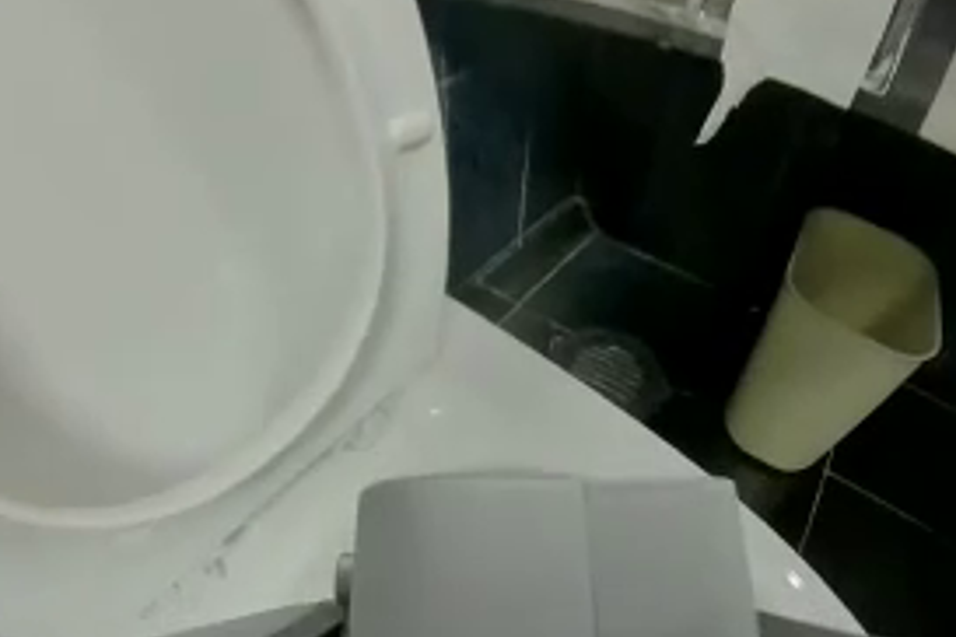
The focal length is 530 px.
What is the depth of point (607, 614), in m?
0.07
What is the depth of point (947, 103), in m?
0.28
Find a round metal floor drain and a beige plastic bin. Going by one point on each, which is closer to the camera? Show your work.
Round metal floor drain: pixel (607, 362), depth ≈ 89.8 cm
Beige plastic bin: pixel (856, 369), depth ≈ 53.8 cm
Depths: 53.8 < 89.8
Closer: beige plastic bin
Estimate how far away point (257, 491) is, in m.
0.26
